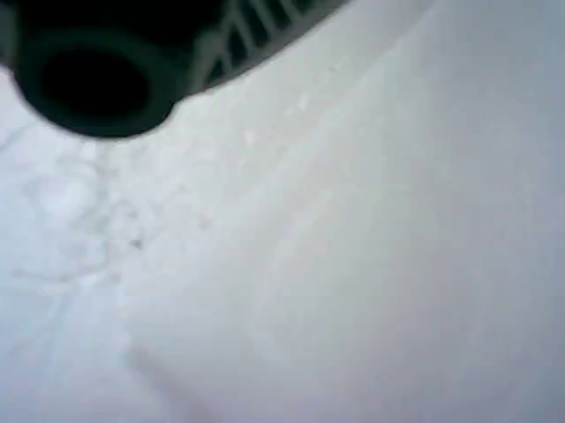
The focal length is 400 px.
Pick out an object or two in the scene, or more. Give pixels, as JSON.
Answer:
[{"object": "black sleeve", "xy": [89, 79]}]

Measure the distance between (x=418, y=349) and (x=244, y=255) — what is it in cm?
12.7

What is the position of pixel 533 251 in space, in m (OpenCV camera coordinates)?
(0.145, 0.024, 0.241)

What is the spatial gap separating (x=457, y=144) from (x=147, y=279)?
0.196 metres

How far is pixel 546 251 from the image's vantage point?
0.241 m

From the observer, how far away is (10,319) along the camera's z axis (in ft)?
0.794

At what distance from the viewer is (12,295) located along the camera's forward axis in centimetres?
23.8

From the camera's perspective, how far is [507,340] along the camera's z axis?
10.05 inches

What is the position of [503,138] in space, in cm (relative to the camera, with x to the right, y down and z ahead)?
(11.8, -4.1, 22.3)

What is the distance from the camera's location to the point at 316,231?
234 millimetres

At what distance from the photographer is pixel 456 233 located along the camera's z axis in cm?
23.6

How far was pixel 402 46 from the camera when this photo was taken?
209 millimetres

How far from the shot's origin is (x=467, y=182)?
229 mm

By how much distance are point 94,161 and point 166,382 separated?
14.5 cm

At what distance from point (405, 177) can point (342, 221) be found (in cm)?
4.4
